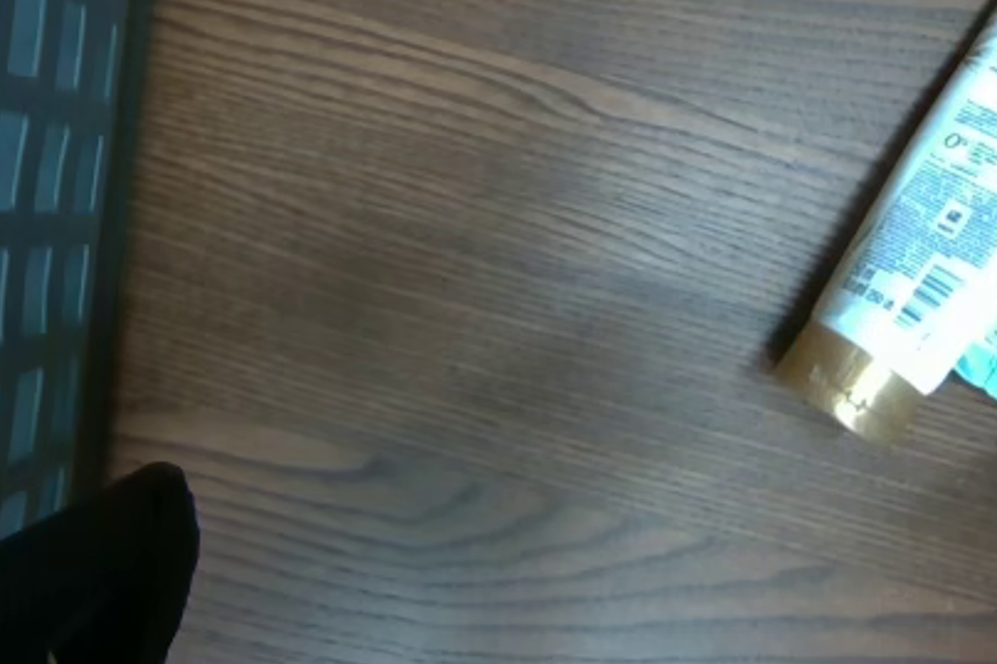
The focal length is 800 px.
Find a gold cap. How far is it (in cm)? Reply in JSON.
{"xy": [827, 369], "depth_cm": 27.8}
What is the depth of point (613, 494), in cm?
31.2
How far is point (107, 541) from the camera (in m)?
0.079
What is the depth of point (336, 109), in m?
0.308
